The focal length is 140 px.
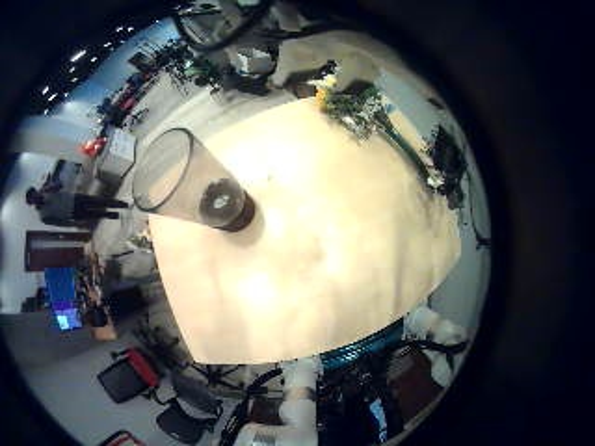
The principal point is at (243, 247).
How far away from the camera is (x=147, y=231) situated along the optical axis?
111.7cm

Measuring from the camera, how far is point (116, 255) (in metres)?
1.123

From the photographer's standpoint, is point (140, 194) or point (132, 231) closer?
point (140, 194)

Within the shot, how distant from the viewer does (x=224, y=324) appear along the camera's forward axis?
0.390 metres

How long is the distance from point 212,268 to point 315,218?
0.308 metres

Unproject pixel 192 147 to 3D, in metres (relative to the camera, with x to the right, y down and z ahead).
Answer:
(-0.052, -0.105, 0.122)

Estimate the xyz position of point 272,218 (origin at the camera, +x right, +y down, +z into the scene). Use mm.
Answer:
(77, -73, 345)

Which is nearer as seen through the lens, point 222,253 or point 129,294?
point 222,253

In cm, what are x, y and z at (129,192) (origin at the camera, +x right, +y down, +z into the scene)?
(-174.7, -85.2, 168.8)

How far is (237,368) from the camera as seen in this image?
1.096 m

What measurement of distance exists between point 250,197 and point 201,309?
365mm

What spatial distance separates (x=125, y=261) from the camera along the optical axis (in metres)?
1.592

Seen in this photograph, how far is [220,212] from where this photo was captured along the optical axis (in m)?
0.227

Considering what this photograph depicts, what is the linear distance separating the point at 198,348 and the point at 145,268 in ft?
4.656

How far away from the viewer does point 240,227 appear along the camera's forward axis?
0.344 meters

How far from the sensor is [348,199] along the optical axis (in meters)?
0.280

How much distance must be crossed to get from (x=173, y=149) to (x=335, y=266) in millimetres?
403

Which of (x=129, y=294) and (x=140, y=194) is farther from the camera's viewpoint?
(x=129, y=294)

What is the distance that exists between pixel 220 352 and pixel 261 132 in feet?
2.369

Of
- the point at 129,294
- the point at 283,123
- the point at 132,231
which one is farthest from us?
the point at 129,294

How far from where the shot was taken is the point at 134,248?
109.6 centimetres

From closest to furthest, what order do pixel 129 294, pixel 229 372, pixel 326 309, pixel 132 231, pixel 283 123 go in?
pixel 326 309 < pixel 283 123 < pixel 229 372 < pixel 132 231 < pixel 129 294

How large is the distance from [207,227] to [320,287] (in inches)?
13.76
